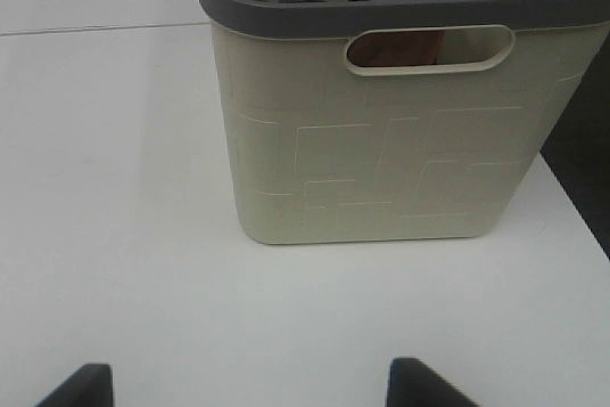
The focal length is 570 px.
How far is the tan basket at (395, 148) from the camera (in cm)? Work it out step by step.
Actual span ~ 21.9 cm
Edges: (224, 122), (555, 122)
Span in pixels = 555 - 224 = 331 px
Distance = focal length * actual span / span in pixels = 570 * 21.9 / 331 = 37.7 cm
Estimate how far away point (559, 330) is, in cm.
41.5
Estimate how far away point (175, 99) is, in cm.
60.9
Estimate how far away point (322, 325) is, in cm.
42.0
